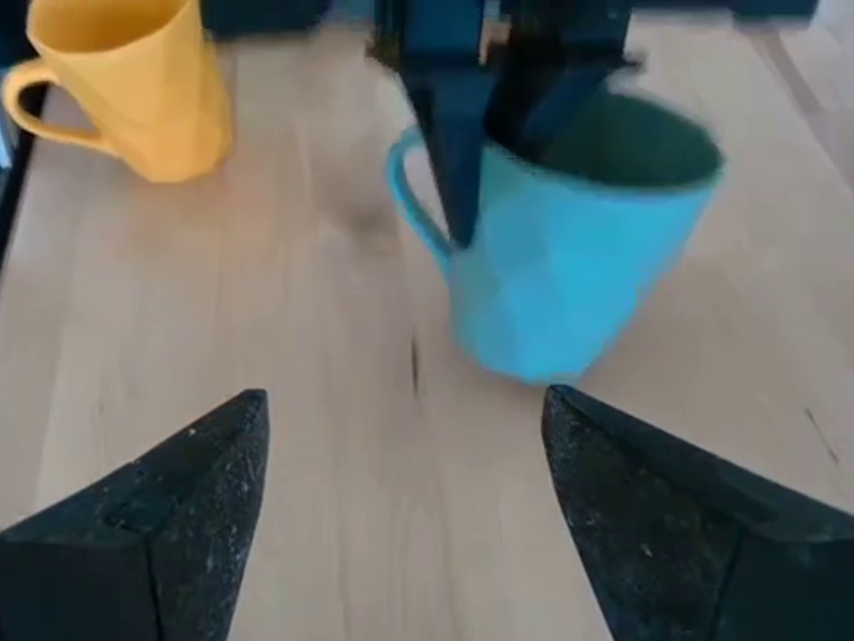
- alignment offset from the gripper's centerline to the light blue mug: right: 6.5 centimeters; up: 2.3 centimeters
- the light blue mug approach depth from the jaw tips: 8.9 centimeters
